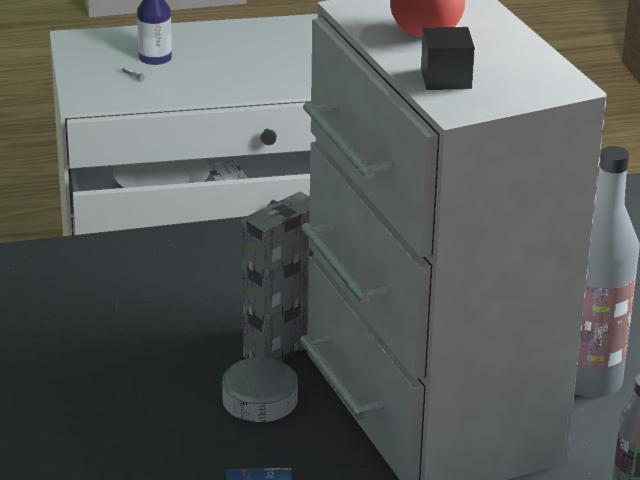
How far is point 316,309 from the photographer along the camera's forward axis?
222.7 centimetres

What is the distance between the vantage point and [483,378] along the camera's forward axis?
2.02 metres

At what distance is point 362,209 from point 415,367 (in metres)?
0.17

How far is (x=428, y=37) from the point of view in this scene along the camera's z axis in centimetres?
189.8

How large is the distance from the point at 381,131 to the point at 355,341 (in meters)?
0.29

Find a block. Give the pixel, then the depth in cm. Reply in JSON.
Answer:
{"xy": [447, 58], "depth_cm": 188.6}

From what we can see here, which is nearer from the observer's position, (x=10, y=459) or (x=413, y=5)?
(x=413, y=5)

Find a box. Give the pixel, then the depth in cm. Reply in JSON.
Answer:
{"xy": [275, 278], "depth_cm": 222.0}

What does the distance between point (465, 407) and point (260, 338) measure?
318mm

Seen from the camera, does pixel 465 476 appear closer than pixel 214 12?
Yes

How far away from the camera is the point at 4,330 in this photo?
7.663 ft

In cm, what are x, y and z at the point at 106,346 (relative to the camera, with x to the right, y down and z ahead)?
(-25.2, 12.5, 231.2)

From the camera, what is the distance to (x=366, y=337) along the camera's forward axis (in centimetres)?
210.1

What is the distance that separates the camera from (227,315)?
2369 mm

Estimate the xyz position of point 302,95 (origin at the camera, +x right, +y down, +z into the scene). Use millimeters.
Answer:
(-29, -241, 3266)

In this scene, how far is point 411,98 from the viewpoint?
189.1 cm

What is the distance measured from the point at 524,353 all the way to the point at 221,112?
4.266 ft

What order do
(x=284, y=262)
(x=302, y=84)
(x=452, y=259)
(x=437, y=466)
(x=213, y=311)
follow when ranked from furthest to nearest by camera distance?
(x=302, y=84)
(x=213, y=311)
(x=284, y=262)
(x=437, y=466)
(x=452, y=259)

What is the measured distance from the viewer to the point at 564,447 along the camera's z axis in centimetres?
212.9
